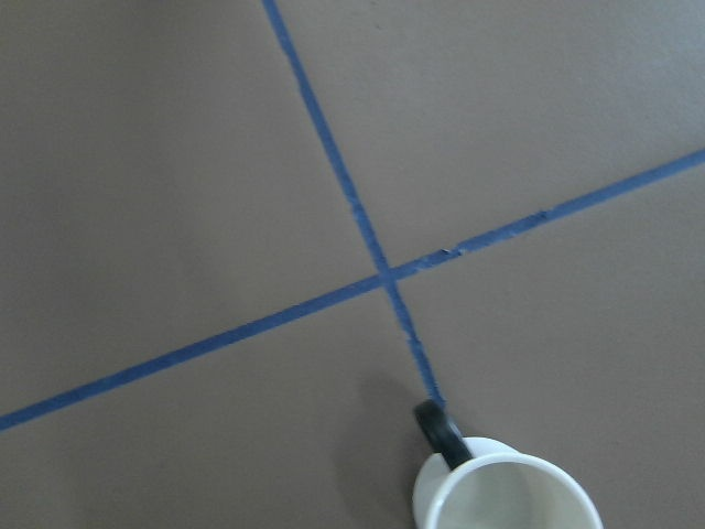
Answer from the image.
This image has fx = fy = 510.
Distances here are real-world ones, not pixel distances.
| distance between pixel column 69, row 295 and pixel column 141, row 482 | 5.7 inches |
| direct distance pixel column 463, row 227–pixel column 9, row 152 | 14.0 inches |
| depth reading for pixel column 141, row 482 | 14.1 inches |
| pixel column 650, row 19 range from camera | 16.0 inches |
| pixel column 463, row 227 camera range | 15.1 inches |
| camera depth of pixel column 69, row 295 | 14.9 inches |
